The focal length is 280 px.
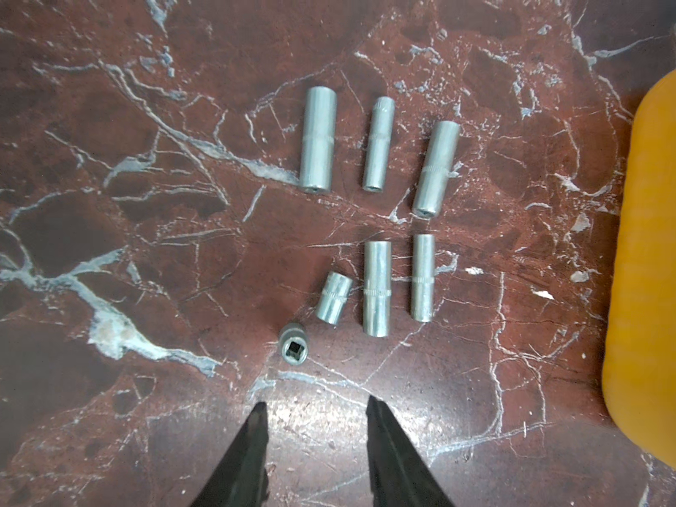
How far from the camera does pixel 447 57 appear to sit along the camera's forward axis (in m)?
0.172

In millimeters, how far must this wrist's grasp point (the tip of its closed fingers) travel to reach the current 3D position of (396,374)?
84

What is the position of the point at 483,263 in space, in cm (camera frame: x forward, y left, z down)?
(17.8, -8.7, 0.5)

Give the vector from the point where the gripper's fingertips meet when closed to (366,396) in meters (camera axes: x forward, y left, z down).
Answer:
(0.069, -0.023, 0.027)

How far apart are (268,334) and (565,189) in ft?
0.661

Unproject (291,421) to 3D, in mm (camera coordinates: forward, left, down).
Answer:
(156, 26, 87)

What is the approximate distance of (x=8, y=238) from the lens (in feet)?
0.419

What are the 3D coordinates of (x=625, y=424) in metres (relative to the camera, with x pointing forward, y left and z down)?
(0.168, -0.157, 0.088)

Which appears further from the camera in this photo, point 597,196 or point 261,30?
point 597,196

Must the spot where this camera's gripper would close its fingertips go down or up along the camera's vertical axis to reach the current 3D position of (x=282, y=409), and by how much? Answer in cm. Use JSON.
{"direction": "down", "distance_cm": 3.0}

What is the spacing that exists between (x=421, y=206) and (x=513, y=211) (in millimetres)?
67

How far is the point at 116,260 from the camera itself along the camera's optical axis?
0.138m

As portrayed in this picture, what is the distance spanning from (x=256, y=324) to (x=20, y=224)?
0.407 feet

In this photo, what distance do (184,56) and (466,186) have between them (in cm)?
17.0

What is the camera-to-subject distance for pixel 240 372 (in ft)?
0.494

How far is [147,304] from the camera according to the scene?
141mm

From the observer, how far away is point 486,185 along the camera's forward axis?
17.8cm

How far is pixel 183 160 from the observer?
0.471ft

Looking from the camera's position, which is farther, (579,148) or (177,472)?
(579,148)

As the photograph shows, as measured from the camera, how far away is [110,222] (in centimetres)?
13.7

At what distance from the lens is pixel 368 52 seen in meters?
0.163

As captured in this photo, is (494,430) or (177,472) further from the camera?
(494,430)

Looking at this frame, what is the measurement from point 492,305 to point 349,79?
0.496 ft

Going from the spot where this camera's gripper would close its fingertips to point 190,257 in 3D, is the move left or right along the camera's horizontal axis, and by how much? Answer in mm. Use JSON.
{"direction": "left", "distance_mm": 72}

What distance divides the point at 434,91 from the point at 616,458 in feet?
0.822
